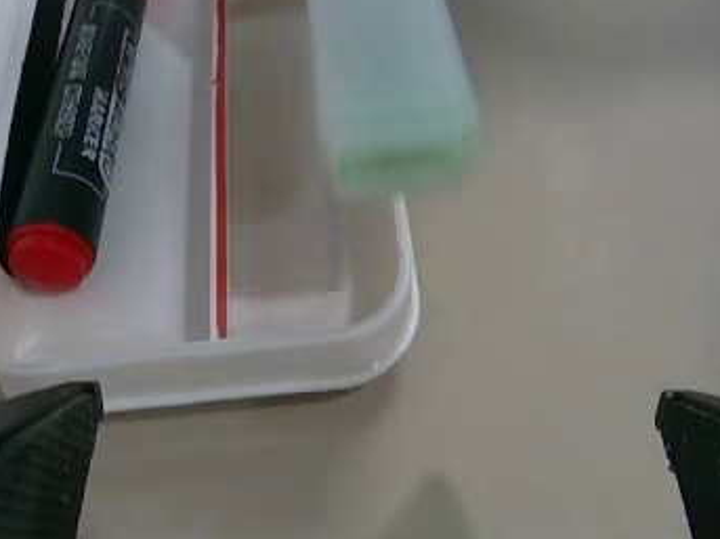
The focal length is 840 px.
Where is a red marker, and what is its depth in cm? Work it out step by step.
Location: (80, 108)
Endpoints: (52, 94), (124, 116)
Size in the image = √((124 - 52)² + (116 - 94)²) = 75 px
Real size ≈ 1.6 cm
Distance = focal length × real size / size in the image = 840 × 1.6 / 75 = 17.9 cm
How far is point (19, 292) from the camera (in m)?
0.175
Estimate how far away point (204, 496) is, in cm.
15.9
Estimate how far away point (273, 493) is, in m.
0.158
